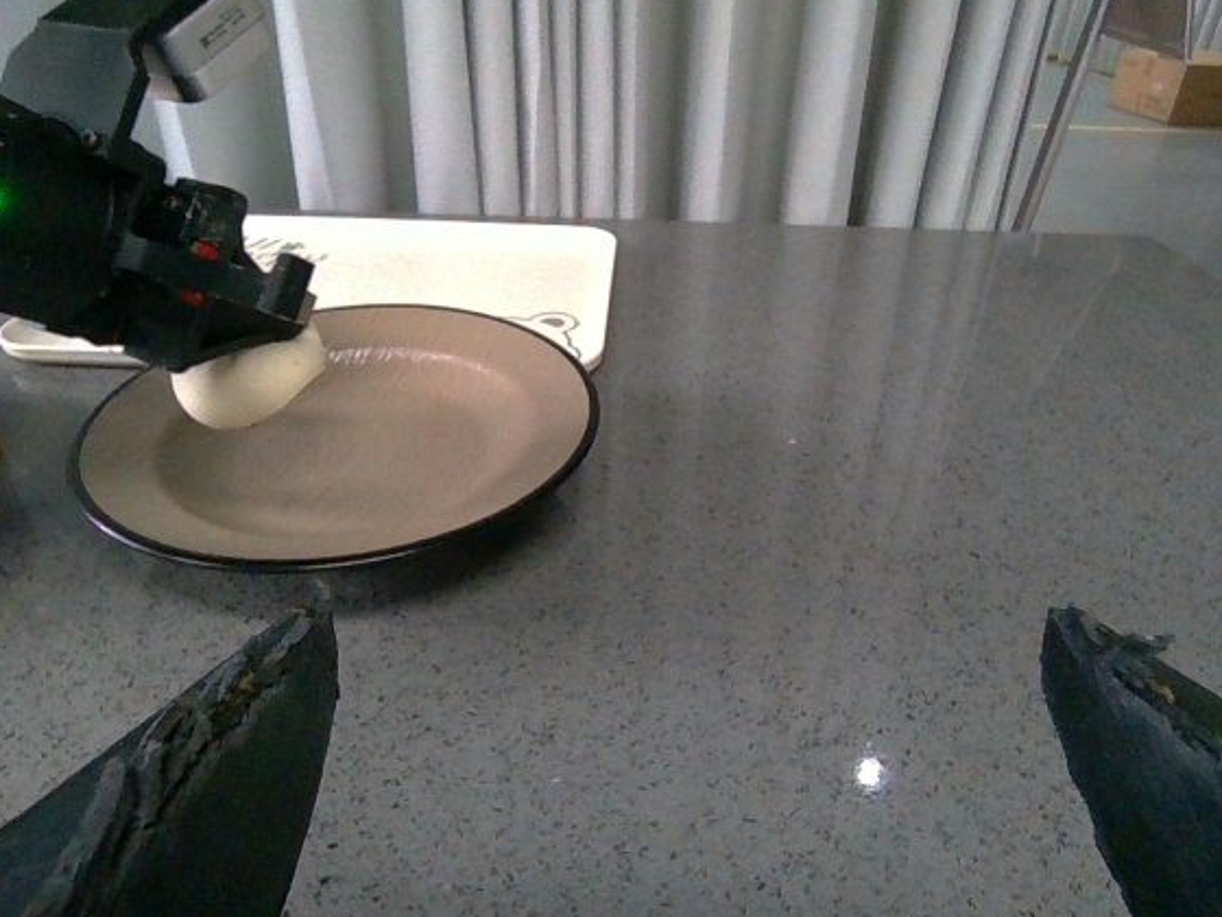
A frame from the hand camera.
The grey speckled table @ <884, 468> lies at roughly 44.4 cm from the camera.
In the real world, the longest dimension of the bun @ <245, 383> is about 5.9 cm.
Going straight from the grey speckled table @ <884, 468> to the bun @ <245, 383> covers 30.6 cm.
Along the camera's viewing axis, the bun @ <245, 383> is 35.2 cm out.
